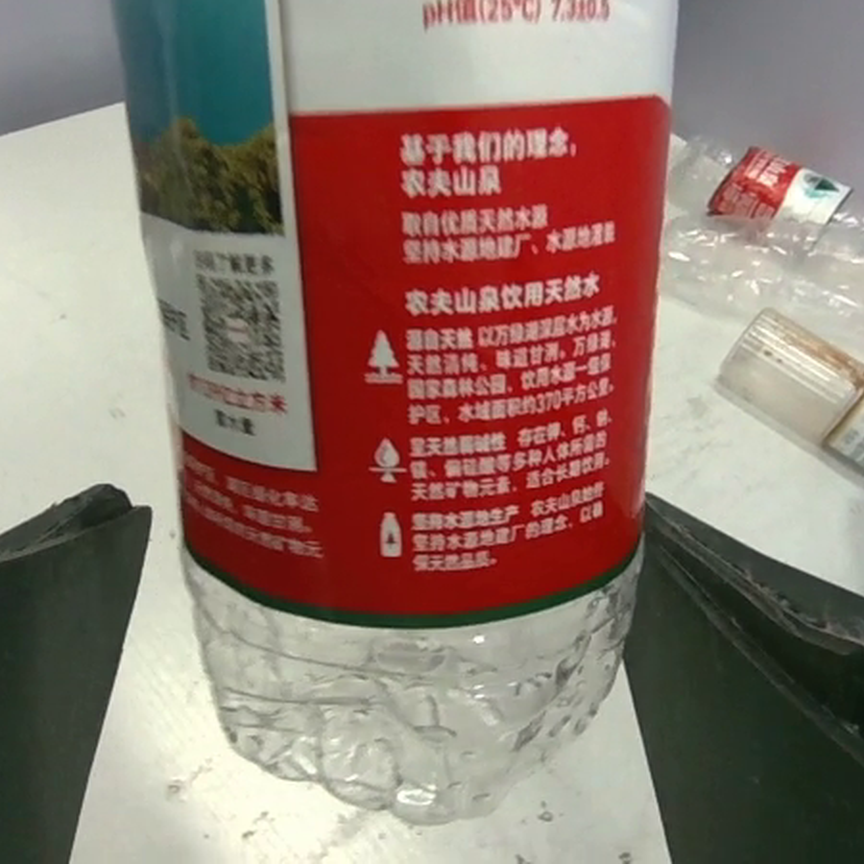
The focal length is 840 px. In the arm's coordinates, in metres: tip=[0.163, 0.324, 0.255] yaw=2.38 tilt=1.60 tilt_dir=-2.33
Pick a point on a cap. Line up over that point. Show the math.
Cap: pixel (790, 375)
Going straight down, the gripper lands at: (304, 856)
Gap right in the picture ≈ 0.282 m
Gap up in the picture ≈ 0.266 m
Picture right, in the arm's axes = (cos(yaw), sin(yaw)) = (cos(2.38), sin(2.38)) = (-0.724, 0.690)
Picture up, in the arm's axes = (-sin(yaw), cos(yaw)) = (-0.690, -0.724)
Move = gap right × picture right + gap up × picture up = 0.282 × (-0.724, 0.690) + 0.266 × (-0.690, -0.724) = (-0.388, 0.002) m
Target = tip + move = (0.163, 0.324) + (-0.388, 0.002) = (-0.225, 0.326) m
Distance to move = √((-0.388)² + 0.002²) = 0.388 m
Already lined up (within 0.02 m)? 0.388 ≥ 0.02, so no
